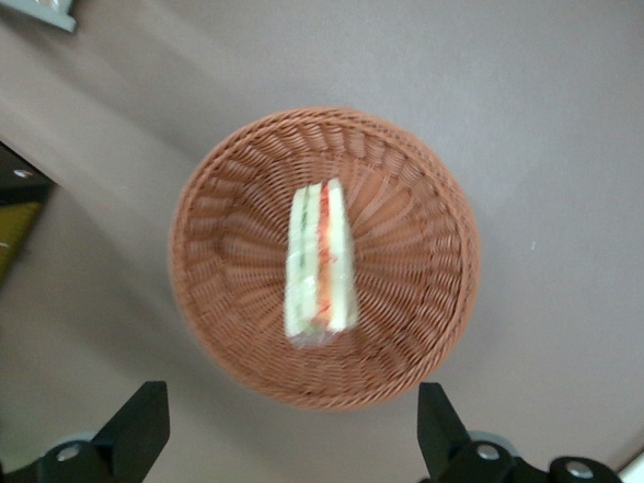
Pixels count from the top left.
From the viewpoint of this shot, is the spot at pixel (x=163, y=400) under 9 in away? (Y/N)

Y

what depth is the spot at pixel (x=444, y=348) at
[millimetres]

Looks like 396 mm.

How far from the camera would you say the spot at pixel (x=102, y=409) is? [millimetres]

Looks like 526 mm.

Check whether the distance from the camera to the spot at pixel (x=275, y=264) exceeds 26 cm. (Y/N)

Y

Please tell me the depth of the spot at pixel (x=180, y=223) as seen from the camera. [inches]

It's about 16.1 in away.

